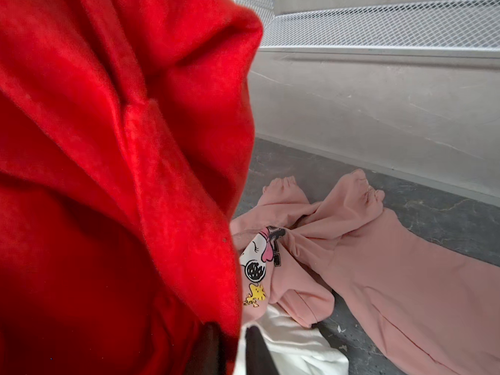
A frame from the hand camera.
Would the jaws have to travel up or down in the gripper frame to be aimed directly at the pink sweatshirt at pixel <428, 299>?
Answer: down
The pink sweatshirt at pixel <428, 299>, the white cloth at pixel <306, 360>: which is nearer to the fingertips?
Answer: the white cloth
